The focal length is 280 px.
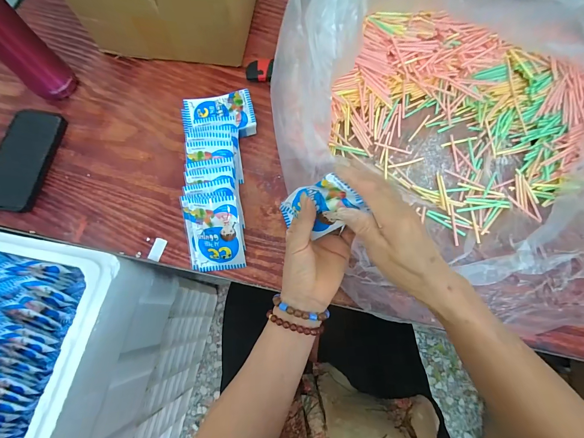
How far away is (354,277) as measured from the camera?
1.227 feet

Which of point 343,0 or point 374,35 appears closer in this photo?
point 343,0

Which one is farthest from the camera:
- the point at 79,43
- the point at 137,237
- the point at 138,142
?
the point at 79,43

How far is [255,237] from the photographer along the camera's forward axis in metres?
0.412

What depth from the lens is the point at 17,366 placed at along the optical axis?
413mm

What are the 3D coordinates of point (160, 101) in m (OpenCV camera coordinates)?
(-0.226, -0.202, 0.485)

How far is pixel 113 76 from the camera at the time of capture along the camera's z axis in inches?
19.70

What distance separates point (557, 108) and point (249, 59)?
51.0cm

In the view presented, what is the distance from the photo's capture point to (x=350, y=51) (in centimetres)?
36.6

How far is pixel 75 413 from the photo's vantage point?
353mm

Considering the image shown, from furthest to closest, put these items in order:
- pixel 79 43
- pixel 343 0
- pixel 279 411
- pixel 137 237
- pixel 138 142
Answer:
pixel 79 43
pixel 138 142
pixel 137 237
pixel 343 0
pixel 279 411

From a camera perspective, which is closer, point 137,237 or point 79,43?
point 137,237

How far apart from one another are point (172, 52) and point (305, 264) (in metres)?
0.425

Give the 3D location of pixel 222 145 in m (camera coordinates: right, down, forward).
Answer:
(-0.102, -0.107, 0.409)

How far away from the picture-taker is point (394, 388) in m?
0.469

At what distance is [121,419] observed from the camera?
18.03 inches

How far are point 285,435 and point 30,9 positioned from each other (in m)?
0.839

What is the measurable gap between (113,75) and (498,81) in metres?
0.663

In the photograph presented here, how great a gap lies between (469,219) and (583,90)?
0.911 feet

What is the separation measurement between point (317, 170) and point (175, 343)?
0.576 metres

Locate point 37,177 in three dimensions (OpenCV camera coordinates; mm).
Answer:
(-392, -63, 434)

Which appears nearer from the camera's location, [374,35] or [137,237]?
[137,237]

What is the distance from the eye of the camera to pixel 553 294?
1.234 ft
